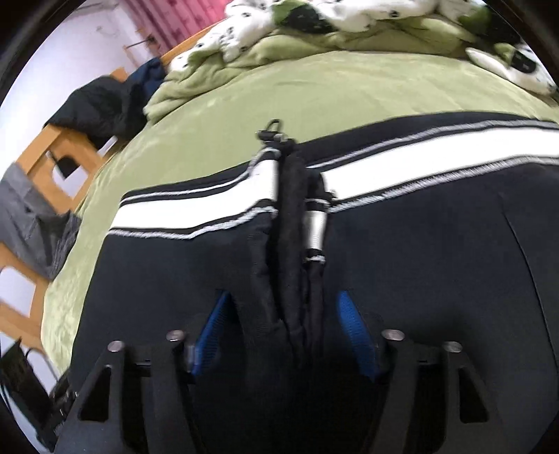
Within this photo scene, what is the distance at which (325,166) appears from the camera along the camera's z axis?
0.142m

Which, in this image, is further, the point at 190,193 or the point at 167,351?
the point at 190,193

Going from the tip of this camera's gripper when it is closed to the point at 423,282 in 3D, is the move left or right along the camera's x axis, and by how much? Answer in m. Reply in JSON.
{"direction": "right", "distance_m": 0.069}

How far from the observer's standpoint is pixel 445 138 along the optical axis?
111 millimetres

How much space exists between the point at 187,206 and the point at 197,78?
64.8 cm

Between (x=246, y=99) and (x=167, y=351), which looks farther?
(x=246, y=99)

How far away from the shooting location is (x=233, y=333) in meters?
0.108

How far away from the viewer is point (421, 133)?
120mm

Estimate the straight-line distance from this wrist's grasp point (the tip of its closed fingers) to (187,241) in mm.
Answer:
82

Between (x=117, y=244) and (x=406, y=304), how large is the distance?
0.842 feet

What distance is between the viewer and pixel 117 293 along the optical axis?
15.2 centimetres

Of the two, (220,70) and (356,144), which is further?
(220,70)

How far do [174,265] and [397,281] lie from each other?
0.147 metres

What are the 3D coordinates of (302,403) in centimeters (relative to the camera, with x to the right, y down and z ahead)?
(0.9, 8.1, 8.3)

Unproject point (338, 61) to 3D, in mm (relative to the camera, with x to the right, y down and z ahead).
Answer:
(119, -385, 340)

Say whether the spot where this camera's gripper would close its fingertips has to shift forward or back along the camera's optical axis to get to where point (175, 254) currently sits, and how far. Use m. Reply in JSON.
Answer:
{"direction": "forward", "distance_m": 0.020}

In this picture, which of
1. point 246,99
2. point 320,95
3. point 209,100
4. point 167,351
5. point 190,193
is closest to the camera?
point 167,351

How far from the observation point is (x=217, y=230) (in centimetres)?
14.0

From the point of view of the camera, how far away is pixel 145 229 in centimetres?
17.7

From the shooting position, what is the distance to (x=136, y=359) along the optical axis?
6.0cm

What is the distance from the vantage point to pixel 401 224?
107 mm

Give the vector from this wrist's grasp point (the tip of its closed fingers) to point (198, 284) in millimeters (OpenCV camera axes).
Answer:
(-57, -6, 4)

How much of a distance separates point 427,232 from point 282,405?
118 mm

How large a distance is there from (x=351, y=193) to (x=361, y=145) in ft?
0.139

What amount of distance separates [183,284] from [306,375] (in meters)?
0.100

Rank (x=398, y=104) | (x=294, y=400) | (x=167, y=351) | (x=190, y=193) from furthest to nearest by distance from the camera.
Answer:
(x=398, y=104) > (x=190, y=193) > (x=294, y=400) > (x=167, y=351)

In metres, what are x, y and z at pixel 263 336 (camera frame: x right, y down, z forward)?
(-0.010, 0.050, 0.102)
